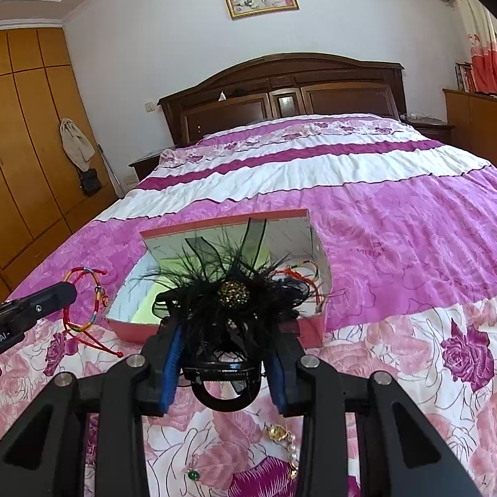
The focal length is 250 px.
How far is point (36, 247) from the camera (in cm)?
161.0
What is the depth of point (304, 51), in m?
1.366
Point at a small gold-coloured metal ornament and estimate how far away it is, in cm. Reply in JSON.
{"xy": [235, 293], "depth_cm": 11.5}
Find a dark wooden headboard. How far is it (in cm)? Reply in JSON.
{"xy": [275, 85], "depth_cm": 157.5}
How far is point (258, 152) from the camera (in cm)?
105.2
